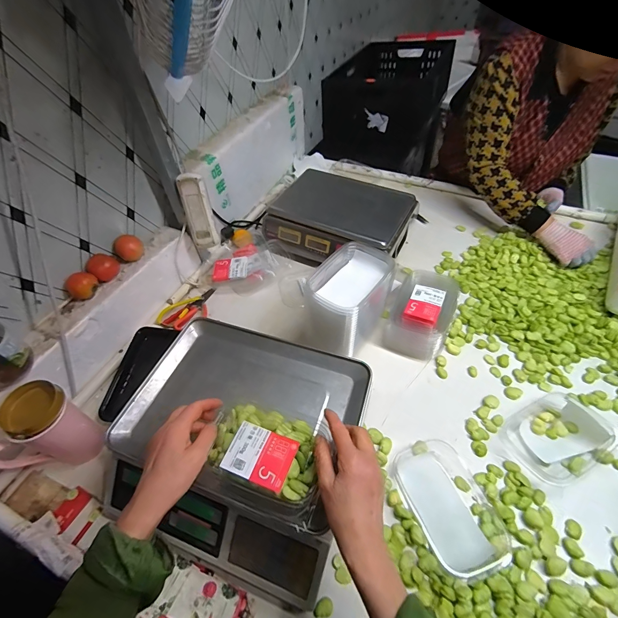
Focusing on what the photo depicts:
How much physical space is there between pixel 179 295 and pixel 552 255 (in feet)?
2.94

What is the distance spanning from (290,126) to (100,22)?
58.4cm

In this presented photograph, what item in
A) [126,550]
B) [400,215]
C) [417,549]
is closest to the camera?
[126,550]

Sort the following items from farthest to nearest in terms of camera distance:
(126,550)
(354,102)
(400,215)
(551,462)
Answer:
(354,102) → (400,215) → (551,462) → (126,550)

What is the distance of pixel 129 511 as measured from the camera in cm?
31.5

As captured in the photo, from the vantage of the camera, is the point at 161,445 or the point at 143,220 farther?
the point at 143,220

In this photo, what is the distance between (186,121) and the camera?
0.72m

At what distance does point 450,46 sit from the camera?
1403 mm

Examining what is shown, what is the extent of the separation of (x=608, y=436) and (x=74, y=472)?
0.85 meters

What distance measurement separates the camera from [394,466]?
0.50 meters

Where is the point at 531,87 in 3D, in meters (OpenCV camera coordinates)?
(0.501, -0.499, 0.726)

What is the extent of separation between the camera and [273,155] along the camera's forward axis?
97.0 cm

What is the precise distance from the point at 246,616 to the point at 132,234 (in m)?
0.68

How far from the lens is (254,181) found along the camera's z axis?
92.5cm

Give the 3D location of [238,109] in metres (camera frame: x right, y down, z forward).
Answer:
(-0.185, -0.525, 0.849)

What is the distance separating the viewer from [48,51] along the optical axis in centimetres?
46.2

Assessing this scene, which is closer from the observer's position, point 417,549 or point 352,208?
point 417,549

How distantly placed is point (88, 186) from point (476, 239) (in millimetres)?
894

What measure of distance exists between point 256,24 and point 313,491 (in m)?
1.04

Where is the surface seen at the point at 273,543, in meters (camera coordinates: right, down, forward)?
(-0.046, 0.300, 0.413)

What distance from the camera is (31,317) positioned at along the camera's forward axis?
1.835 feet

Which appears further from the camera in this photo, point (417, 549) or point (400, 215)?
point (400, 215)

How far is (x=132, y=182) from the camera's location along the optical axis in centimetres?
64.5
